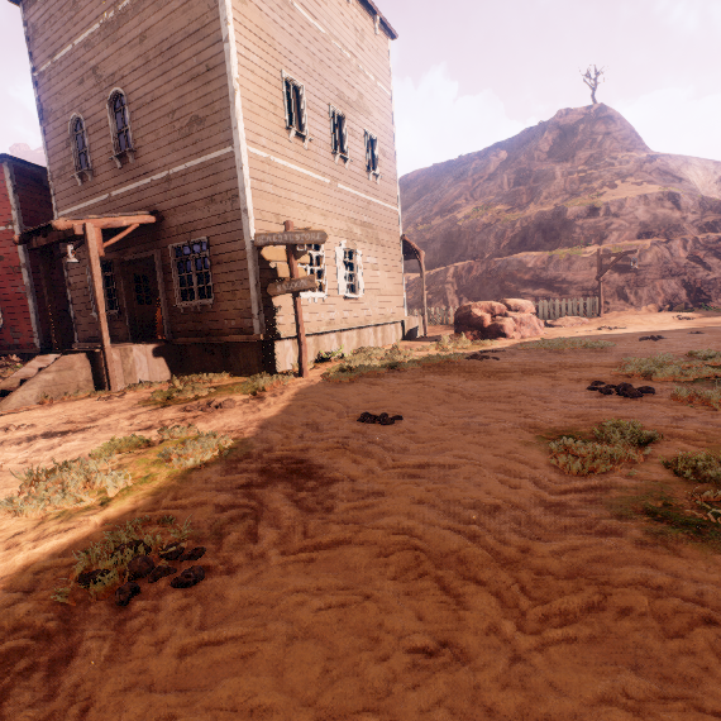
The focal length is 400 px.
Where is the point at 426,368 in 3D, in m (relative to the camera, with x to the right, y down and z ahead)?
(1.39, 0.18, 8.50)

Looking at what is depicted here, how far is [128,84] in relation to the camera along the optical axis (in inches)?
395

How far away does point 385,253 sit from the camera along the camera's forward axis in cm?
1438

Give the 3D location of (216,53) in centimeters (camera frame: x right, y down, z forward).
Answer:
(-300, -641, 851)

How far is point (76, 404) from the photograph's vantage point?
797cm

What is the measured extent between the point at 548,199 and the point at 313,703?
37528mm

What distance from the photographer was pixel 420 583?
2123 millimetres

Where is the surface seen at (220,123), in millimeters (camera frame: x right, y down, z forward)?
(-3008, -5096, 8739)

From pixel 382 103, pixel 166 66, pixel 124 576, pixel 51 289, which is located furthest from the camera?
pixel 382 103

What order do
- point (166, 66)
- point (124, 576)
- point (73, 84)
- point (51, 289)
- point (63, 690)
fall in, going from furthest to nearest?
1. point (73, 84)
2. point (51, 289)
3. point (166, 66)
4. point (124, 576)
5. point (63, 690)

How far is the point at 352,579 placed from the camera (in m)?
2.25

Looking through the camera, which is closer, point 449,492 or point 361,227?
point 449,492

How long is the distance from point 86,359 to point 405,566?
939 cm

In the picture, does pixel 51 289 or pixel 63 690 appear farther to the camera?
pixel 51 289

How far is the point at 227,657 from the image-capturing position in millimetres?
1789

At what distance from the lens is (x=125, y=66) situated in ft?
32.8

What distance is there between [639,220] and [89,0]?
1044 inches

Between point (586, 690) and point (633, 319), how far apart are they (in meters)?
17.4

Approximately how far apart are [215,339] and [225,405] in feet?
11.9

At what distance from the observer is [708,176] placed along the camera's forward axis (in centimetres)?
3533

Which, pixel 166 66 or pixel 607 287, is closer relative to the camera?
pixel 166 66

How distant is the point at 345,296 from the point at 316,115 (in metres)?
4.85

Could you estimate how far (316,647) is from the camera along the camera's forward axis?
5.93 feet
